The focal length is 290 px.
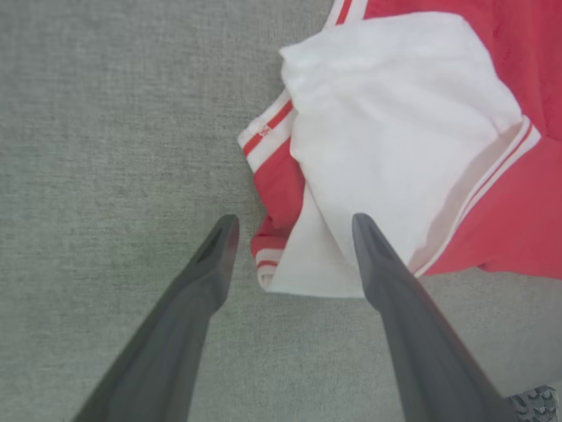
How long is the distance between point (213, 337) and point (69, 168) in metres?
0.10

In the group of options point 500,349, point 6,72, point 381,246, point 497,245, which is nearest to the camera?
point 381,246

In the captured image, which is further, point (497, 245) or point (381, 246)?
point (497, 245)

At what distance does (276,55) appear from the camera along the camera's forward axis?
13.0 cm

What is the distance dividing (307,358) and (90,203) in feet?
0.42

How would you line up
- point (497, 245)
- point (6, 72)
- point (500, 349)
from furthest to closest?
point (500, 349) > point (497, 245) > point (6, 72)

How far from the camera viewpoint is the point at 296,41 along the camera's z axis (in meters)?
0.13

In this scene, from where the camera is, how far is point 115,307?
0.13 m

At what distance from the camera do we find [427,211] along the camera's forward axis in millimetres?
134

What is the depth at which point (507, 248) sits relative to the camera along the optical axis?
15.5 cm

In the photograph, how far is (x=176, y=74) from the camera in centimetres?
12.3

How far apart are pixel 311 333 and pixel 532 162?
0.532ft

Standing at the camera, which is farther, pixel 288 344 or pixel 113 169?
pixel 288 344

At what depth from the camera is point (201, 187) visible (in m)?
0.13

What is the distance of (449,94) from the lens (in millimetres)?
125

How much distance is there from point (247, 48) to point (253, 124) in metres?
0.03

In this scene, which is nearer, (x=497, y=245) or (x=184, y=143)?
(x=184, y=143)

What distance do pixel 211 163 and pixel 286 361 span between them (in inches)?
4.25

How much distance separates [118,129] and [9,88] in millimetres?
43

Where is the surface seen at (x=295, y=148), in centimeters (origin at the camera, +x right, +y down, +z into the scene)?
(0.7, -2.7, 12.4)

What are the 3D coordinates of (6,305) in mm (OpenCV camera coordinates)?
(-112, 39, 122)

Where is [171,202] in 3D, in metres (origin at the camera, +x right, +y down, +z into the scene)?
(-0.047, -0.004, 0.128)

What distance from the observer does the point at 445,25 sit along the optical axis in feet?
0.40
